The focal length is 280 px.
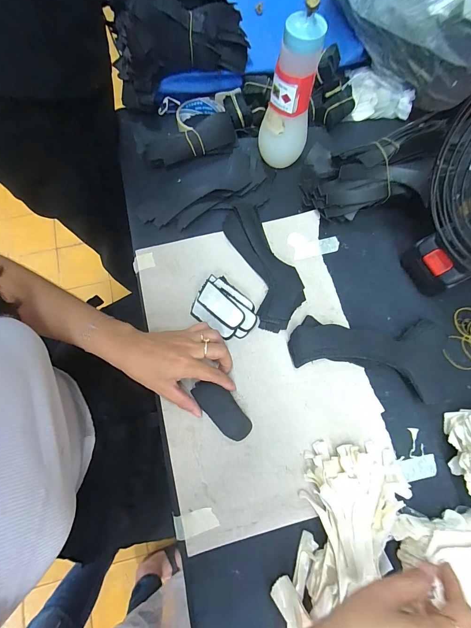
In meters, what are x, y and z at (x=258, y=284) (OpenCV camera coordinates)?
(0.033, -0.042, 0.409)

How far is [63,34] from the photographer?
0.34 metres

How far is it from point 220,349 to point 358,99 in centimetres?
49.7

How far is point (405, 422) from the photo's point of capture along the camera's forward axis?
1.196 ft

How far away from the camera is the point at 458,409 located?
1.197 feet

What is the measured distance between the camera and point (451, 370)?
378mm

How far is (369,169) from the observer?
0.39 m

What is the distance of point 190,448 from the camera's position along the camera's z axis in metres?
0.35

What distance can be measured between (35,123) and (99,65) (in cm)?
12.1

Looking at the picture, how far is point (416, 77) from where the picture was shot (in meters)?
0.47

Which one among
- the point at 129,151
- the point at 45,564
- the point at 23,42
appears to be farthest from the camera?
the point at 129,151

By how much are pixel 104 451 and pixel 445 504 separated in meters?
0.43

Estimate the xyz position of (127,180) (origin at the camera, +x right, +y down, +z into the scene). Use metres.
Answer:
(-0.169, -0.209, 0.447)

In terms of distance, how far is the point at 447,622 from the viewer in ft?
0.67

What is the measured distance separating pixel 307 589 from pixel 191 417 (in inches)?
8.56

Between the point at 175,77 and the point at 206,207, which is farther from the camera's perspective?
the point at 175,77

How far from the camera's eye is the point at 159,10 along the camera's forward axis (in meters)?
0.42

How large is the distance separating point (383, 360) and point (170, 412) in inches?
10.87

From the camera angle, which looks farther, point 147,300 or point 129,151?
point 129,151

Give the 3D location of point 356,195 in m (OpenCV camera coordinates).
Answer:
(0.174, -0.170, 0.405)

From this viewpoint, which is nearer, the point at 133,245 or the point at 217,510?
the point at 217,510

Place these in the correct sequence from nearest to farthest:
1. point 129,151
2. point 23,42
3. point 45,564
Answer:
1. point 45,564
2. point 23,42
3. point 129,151

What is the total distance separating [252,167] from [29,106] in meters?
0.29
